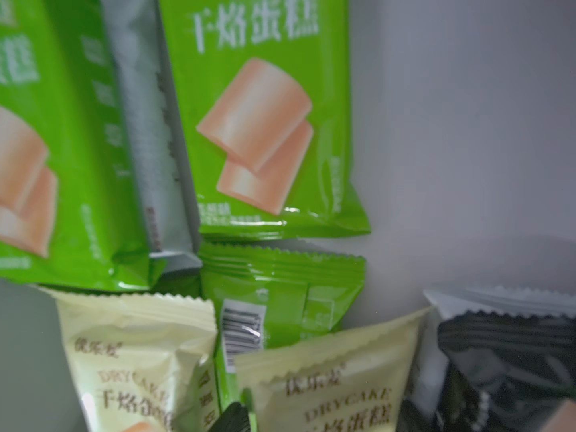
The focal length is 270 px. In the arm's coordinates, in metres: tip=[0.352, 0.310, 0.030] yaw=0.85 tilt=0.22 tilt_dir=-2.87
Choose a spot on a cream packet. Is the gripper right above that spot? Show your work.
Cream packet: at (328, 406)
Where the gripper would land: (323, 401)
Offset right in the image ~ 0.005 m
Offset up in the image ~ 0.017 m
Image right, in the arm's axes = (cos(yaw), sin(yaw)) = (cos(0.85), sin(0.85)) = (0.660, 0.751)
Image up, in the arm's axes = (-sin(yaw), cos(yaw)) = (-0.751, 0.660)
Move = offset right * image right + offset up * image up = 0.005 * (0.660, 0.751) + 0.017 * (-0.751, 0.660) = (-0.009, 0.015) m
New position = tip + move = (0.352, 0.310) + (-0.009, 0.015) = (0.343, 0.325) m
Length of the move = sqrt((-0.009)**2 + 0.015**2) = 0.017 m
Lined up (within 0.02 m)? 0.017 < 0.02, so yes
